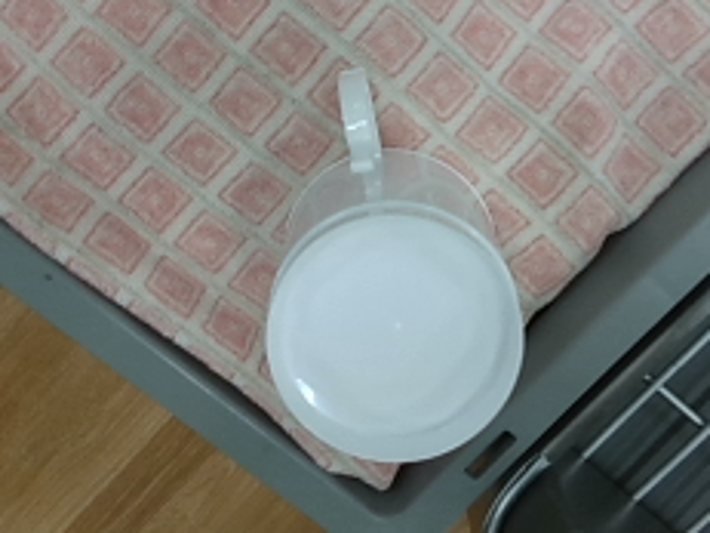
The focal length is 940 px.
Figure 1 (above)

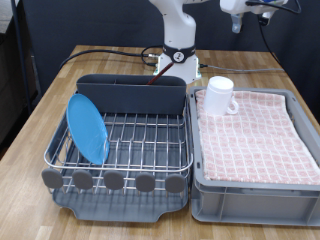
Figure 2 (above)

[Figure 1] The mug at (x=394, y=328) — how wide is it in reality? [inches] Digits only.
2.4
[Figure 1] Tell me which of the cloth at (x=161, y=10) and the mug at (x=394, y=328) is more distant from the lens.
cloth
